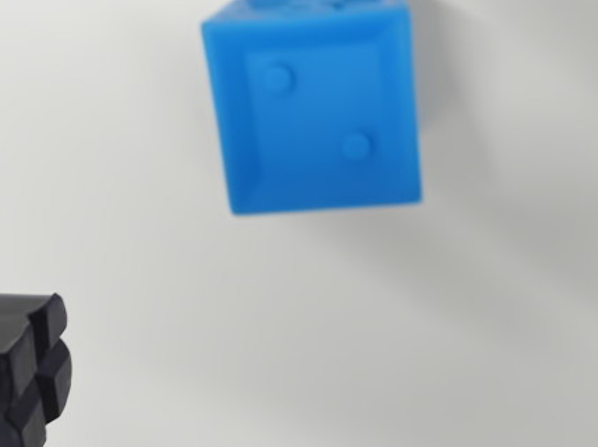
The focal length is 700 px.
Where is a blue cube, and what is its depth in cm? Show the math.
Location: (310, 70)
Edge pixels: (215, 107), (413, 93)
Size in the image = √((413 − 215)² + (107 − 93)²) = 198 px
Physical size ≈ 5.4 cm
Depth = focal length × physical size ÷ size in the image = 700 × 5.4 ÷ 198 = 19.1 cm
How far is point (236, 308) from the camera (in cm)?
26.2
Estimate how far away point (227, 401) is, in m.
0.273
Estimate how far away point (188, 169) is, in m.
0.247
